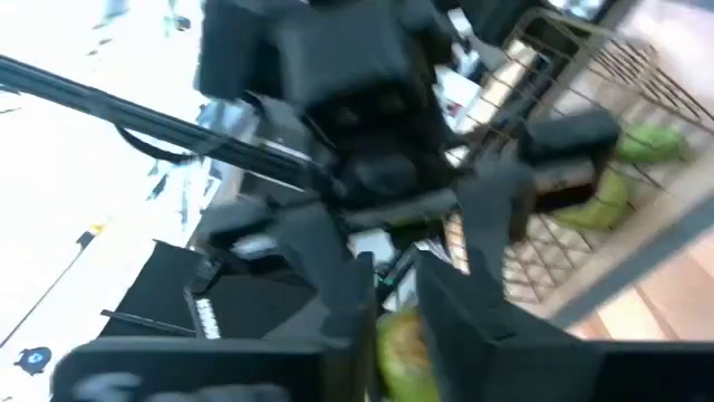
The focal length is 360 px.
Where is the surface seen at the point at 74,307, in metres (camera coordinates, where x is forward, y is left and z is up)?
(2.577, 2.055, -0.756)

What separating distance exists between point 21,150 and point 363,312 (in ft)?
10.891

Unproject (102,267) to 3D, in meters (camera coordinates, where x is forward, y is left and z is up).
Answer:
(2.842, 2.042, -0.513)

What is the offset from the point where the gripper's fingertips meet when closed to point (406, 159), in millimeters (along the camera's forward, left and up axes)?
(49, -11, 38)

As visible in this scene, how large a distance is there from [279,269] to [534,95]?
0.493 meters

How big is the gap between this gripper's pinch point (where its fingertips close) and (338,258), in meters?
0.042

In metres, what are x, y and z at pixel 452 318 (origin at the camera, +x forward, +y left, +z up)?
(0.075, -0.020, -0.024)

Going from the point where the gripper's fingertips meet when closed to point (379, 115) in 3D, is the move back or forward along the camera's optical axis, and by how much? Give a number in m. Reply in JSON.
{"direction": "forward", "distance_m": 0.036}

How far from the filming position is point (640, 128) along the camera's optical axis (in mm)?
337

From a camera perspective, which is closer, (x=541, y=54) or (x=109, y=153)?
(x=541, y=54)

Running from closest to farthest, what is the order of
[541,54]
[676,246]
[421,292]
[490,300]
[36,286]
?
1. [490,300]
2. [421,292]
3. [676,246]
4. [541,54]
5. [36,286]

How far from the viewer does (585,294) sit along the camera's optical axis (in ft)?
1.201

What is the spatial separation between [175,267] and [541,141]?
231.1 centimetres

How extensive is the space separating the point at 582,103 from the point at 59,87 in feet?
2.406

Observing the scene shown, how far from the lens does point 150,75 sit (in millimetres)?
3531

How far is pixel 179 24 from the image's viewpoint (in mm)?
3581

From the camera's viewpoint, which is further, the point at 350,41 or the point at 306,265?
the point at 306,265

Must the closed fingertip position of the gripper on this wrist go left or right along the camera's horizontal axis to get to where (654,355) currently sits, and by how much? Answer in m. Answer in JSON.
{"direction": "right", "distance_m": 0.017}

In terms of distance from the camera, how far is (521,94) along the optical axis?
1.797 ft

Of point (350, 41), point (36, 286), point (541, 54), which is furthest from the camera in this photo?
point (36, 286)

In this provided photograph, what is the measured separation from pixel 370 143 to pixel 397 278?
0.672 meters

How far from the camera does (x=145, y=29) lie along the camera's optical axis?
3.372 meters

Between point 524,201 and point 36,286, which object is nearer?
point 524,201

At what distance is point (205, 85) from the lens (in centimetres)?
18.7

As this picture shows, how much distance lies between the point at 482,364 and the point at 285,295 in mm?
2272

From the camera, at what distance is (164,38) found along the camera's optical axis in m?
3.529

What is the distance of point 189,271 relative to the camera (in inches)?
83.18
